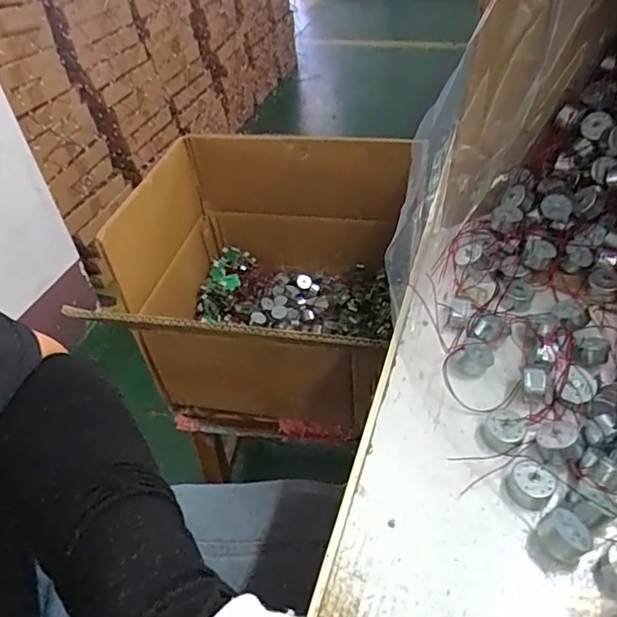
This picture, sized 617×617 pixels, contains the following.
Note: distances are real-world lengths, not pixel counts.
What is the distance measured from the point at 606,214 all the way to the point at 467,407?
0.213m

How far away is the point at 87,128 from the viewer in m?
1.349

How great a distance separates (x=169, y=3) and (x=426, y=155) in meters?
1.536

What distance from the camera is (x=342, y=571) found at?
0.913 feet

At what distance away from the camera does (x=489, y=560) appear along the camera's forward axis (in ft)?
0.916

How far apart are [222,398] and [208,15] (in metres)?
1.562

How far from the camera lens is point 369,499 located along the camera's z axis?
0.307m

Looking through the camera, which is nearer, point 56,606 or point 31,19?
point 56,606

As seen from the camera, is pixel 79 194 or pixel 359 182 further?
pixel 79 194

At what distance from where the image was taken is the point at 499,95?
0.405m

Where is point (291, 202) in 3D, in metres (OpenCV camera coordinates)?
(-0.025, -0.160, 0.799)

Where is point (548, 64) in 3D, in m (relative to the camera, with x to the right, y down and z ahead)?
(0.171, -0.174, 0.378)

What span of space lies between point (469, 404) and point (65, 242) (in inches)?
45.25

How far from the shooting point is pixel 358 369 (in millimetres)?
604

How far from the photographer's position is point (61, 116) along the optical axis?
1263 millimetres

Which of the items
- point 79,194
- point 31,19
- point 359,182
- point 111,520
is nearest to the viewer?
point 111,520

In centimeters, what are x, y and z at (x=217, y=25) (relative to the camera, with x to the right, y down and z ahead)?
(-31.3, -96.9, 181.8)

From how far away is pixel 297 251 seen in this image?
33.52 inches

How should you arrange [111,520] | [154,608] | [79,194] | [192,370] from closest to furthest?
1. [154,608]
2. [111,520]
3. [192,370]
4. [79,194]

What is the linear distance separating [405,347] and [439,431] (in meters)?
0.073

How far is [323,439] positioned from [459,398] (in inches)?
16.16

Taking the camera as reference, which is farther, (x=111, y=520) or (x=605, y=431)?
(x=605, y=431)

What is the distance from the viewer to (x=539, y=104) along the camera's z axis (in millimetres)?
418
